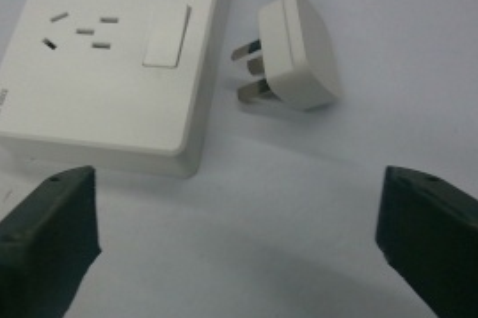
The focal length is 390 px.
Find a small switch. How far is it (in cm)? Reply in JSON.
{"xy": [169, 9], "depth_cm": 15.7}
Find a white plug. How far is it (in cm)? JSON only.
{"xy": [295, 63], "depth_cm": 13.1}
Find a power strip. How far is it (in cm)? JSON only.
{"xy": [98, 102], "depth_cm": 14.8}
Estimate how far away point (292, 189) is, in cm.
14.9
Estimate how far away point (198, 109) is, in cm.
14.8
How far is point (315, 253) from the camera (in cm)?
14.0
